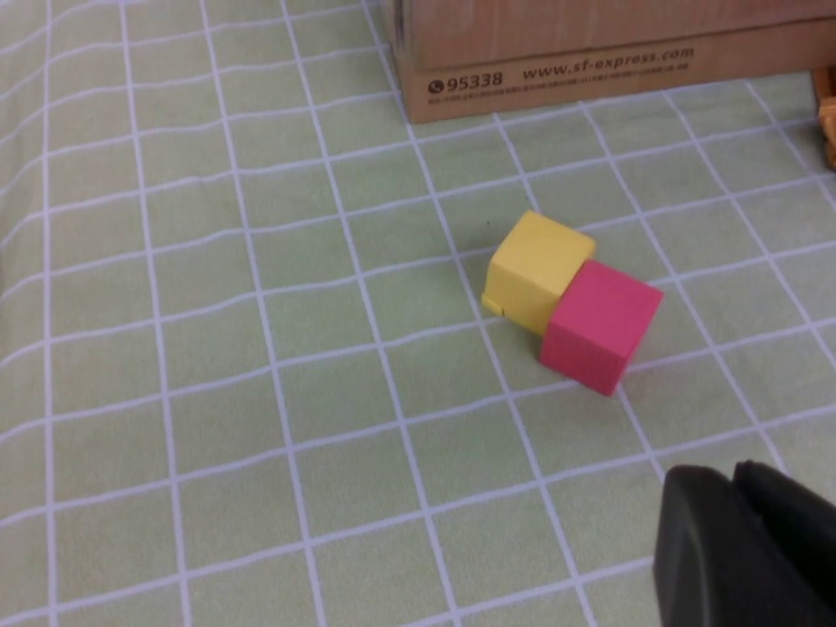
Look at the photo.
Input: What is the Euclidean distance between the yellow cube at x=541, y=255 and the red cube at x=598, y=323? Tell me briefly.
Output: Just about 41 mm.
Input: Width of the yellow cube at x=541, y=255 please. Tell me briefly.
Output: Around 34 mm across.
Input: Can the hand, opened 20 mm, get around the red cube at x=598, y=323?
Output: No
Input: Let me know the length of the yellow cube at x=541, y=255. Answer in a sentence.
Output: I'd put the yellow cube at x=541, y=255 at 49 mm.
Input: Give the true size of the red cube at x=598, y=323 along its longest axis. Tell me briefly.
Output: Around 50 mm, longest side.
